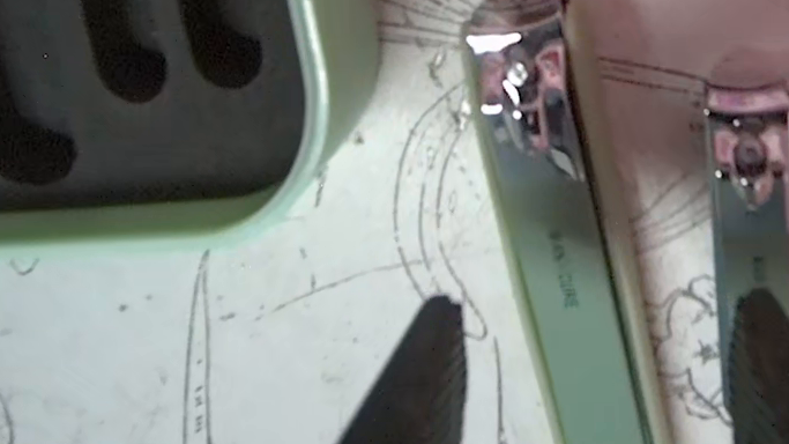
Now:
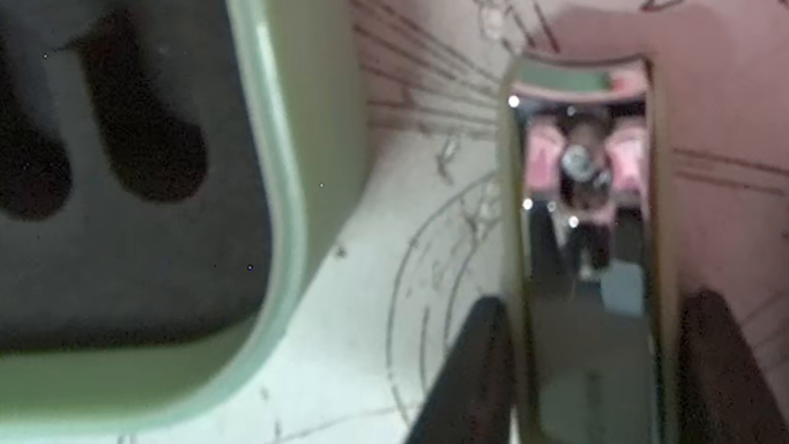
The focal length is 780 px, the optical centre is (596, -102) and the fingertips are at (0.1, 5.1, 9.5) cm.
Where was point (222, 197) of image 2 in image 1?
[271, 83]
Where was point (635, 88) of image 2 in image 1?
[556, 18]
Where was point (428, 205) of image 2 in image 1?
[423, 102]
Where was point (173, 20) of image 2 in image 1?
out of view
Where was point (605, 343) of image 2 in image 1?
[560, 212]
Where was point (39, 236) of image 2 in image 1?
[142, 114]
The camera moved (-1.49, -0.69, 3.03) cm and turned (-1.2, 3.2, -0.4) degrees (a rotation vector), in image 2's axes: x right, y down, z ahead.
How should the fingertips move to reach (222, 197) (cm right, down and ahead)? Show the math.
Same point in image 1: (271, 83)
Lens distortion: small
With the camera's turn undone = (271, 83) rotated by (1.2, -3.2, 0.4) degrees = (219, 68)
Disparity in y = 68 − 197 = -129 px
Pixels from centre = 68 − (-102) = 170 px
Depth = (focal length × move down − pixels from centre × move ahead) ÷ disparity = (780 × (-0.69) − 170 × 3.03) ÷ (-129) = (-538.2 − 515.1) ÷ (-129) = -1053.3 ÷ (-129) = 8.2 cm
Right of the camera ≈ -3.9 cm
Down from the camera ≈ 2.9 cm
From the fingertips = (right, down, depth) − fingertips = (-3.9, 2.9, 8.2) − (0.1, 5.1, 9.5) = (-4.0, -2.2, -1.3) cm
Between the fingers? no
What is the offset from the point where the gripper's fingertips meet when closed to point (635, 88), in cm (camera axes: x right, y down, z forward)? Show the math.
Same point in image 1: (556, 18)
Lens distortion: small
With the camera's turn undone = (556, 18) rotated by (1.2, -3.2, 0.4) degrees = (512, 1)
Disparity in x = 512 − 635 = -123 px
Pixels from centre = 512 − 596 = -84 px
Depth = (focal length × move right − pixels from centre × move ahead) ÷ disparity = (780 × (-1.49) − (-84) × 3.03) ÷ (-123) = (-1162.2 − (-254.52)) ÷ (-123) = -907.68 ÷ (-123) = 7.4 cm
Right of the camera = (x − centre x) × depth ÷ focal length = (635 − 596) × 7.4 ÷ 780 = 0.4 cm
Down from the camera = (y − centre y) × depth ÷ focal length = (88 − (-102)) × 7.4 ÷ 780 = 1.8 cm
From the fingertips = (right, down, depth) − fingertips = (0.4, 1.8, 7.4) − (0.1, 5.1, 9.5) = (0.3, -3.3, -2.1) cm
Between the fingers? no
